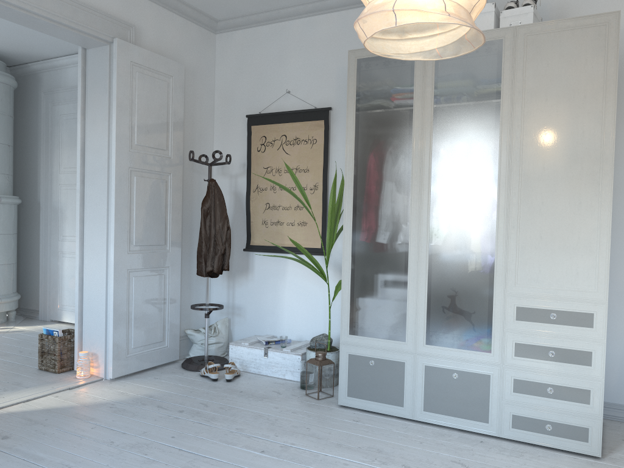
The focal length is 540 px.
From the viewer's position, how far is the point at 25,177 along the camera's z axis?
6.13 metres

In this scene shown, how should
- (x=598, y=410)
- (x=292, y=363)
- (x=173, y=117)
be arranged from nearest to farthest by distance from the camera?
(x=598, y=410) → (x=292, y=363) → (x=173, y=117)

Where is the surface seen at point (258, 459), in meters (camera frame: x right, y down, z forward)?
(-0.25, 1.02, 2.56)

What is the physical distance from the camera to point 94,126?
149 inches

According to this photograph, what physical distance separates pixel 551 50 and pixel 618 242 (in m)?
1.26

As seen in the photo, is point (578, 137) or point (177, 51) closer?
point (578, 137)

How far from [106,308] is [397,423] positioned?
2.12 m

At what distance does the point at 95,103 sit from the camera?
3776 millimetres

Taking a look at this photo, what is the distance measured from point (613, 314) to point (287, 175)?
248cm

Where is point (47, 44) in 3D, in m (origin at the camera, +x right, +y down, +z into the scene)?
(-2.57, -1.94, 5.26)

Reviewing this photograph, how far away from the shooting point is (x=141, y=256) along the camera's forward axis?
3913 mm

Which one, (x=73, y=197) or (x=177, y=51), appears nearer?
(x=177, y=51)

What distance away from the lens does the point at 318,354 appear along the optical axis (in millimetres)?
3503

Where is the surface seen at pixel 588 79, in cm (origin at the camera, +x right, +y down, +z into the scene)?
(136, -81, 265)

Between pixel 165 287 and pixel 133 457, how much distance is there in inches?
69.5

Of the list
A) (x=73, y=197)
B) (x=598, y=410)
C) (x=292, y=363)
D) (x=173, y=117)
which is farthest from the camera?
(x=73, y=197)

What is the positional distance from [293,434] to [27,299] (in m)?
4.56

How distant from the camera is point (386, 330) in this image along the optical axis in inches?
231

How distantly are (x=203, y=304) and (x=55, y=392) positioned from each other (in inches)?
49.1

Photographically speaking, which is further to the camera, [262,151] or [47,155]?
[47,155]

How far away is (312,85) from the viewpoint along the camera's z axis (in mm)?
4231

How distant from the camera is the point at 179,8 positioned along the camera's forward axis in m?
4.20

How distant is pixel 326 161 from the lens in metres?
4.15
